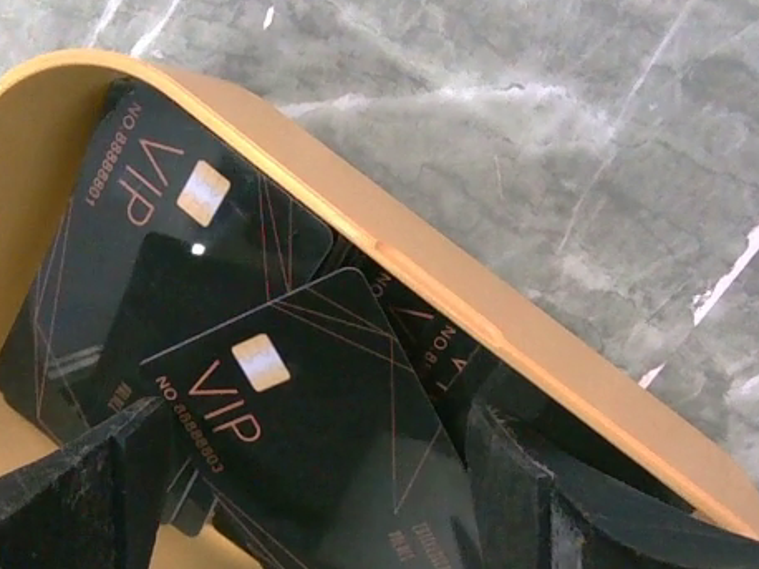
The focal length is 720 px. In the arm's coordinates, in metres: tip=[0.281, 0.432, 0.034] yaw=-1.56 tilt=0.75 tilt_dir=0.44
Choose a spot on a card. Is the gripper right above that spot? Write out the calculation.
Card: pixel (330, 465)
Where the gripper would land: (318, 420)
Offset right in the image ≈ 0.004 m
Offset up in the image ≈ -0.009 m
Image right, in the arm's axes = (cos(yaw), sin(yaw)) = (cos(-1.56), sin(-1.56)) = (0.011, -1.000)
Image up, in the arm's axes = (-sin(yaw), cos(yaw)) = (1.000, 0.011)
Move = offset right * image right + offset up * image up = 0.004 * (0.011, -1.000) + (-0.009) * (1.000, 0.011) = (-0.009, -0.004) m
Goal = tip + move = (0.281, 0.432) + (-0.009, -0.004) = (0.272, 0.428) m
Length of the move = sqrt((-0.009)^2 + (-0.004)^2) = 0.010 m
Lined up (within 0.02 m)? 0.010 < 0.02, so yes
